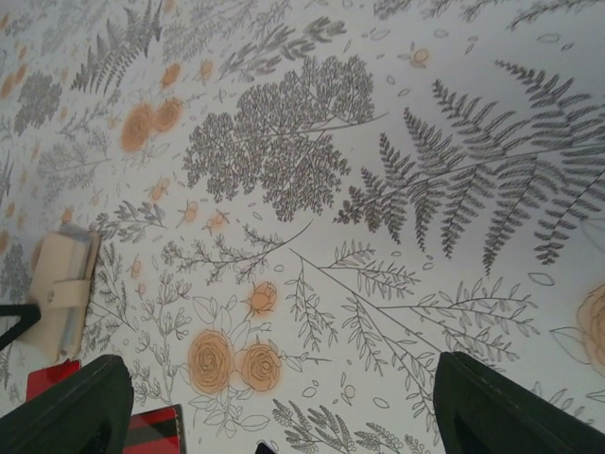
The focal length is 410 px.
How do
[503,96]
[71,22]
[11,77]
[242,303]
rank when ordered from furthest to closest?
1. [11,77]
2. [71,22]
3. [242,303]
4. [503,96]

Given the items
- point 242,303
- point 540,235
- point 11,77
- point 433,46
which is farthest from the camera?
point 11,77

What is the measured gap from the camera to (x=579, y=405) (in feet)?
0.513

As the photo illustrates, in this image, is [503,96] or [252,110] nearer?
[503,96]

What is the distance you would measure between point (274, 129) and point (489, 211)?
142 millimetres

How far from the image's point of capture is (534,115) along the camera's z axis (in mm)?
187

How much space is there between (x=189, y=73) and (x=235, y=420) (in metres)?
0.265

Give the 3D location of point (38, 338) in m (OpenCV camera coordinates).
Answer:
(-0.244, 0.103, 0.358)

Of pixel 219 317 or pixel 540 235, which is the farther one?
pixel 219 317

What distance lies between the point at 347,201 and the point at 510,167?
0.081 m

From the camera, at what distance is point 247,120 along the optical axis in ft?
0.928

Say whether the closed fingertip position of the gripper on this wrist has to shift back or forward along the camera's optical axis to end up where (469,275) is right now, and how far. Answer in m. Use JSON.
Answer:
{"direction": "forward", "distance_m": 0.091}

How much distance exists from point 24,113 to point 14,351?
1.007 feet

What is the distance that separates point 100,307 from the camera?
1.071 feet

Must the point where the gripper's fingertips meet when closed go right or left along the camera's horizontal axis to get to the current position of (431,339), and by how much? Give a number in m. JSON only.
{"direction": "right", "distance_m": 0.063}

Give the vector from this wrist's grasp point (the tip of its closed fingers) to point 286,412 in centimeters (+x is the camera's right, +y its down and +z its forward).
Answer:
(-0.5, 6.6, 12.3)

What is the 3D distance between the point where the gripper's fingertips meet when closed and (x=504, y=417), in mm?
45

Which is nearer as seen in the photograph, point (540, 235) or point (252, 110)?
point (540, 235)

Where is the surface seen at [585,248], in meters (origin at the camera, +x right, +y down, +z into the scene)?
(0.112, 0.008, 0.167)

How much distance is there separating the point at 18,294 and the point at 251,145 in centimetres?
32.3

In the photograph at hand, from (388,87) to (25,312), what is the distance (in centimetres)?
35.1

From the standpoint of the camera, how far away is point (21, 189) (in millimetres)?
460

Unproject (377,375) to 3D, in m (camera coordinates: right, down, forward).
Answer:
(0.036, 0.072, 0.198)

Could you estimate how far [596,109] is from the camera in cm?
17.6

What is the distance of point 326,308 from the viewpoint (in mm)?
219

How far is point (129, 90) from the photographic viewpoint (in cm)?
37.7

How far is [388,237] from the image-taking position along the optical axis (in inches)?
8.27
